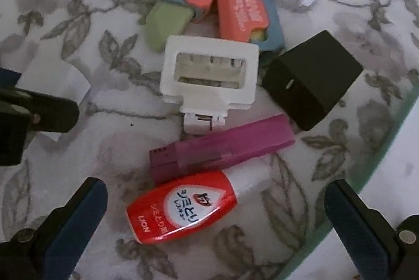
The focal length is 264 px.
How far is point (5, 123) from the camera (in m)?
0.061
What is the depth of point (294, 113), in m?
0.150
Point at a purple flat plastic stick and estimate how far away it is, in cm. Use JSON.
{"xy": [221, 148], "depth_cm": 13.7}
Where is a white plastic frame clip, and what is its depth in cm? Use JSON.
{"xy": [211, 74], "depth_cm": 13.9}
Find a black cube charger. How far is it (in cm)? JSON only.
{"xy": [311, 79], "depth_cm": 13.6}
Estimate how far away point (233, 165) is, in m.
0.137
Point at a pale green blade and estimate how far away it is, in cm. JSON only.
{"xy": [168, 23], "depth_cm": 16.6}
